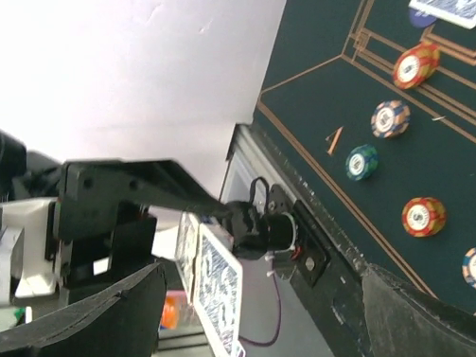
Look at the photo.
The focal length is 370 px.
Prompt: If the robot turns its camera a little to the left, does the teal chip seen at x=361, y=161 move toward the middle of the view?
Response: No.

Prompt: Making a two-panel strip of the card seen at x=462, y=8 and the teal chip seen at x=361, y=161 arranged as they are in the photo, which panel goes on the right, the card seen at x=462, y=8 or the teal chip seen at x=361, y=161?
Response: The card.

